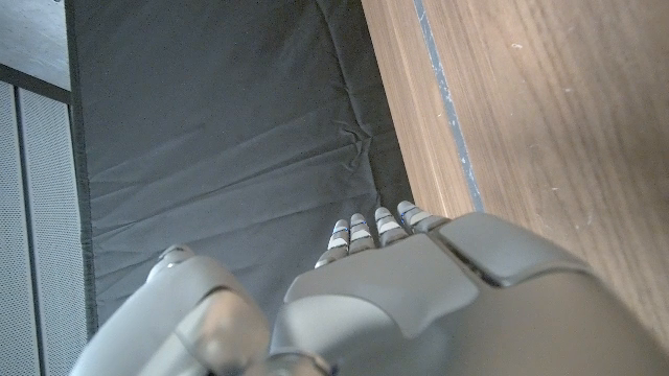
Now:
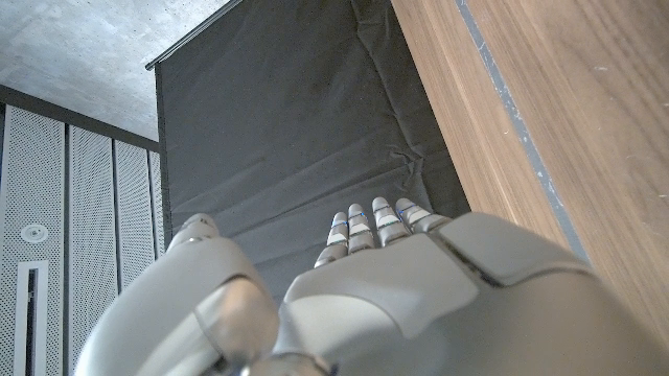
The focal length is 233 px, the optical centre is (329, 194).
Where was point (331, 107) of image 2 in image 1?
[281, 73]
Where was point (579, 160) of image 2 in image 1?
[494, 147]
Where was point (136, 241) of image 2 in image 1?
[54, 213]
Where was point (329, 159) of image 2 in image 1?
[276, 131]
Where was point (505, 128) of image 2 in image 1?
[439, 111]
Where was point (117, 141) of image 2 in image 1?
[22, 90]
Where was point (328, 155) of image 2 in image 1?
[275, 126]
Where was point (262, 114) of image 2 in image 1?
[202, 73]
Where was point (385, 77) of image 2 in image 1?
[339, 46]
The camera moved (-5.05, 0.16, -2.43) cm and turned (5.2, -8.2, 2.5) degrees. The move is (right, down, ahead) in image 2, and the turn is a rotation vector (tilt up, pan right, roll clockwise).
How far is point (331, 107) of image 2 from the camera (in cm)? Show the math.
Same point in image 1: (281, 73)
Lens distortion: small, but non-square pixels can throw off triangulation
Estimated depth: about 62.1 cm
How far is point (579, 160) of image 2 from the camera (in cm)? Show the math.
Same point in image 1: (494, 147)
Lens distortion: small
Without the rotation = (494, 147) rotated by (-5.2, 8.2, -2.5) degrees = (545, 156)
Disparity in x = 545 - 579 = -34 px
Pixels from centre = 545 - 329 = 216 px
Depth = (focal length * move right - pixels from centre * move ahead) / disparity = (233 * (-5.05) - 216 * (-2.43)) / (-34) = (-1176.65 - (-524.88)) / (-34) = -651.77 / (-34) = 19.2 cm
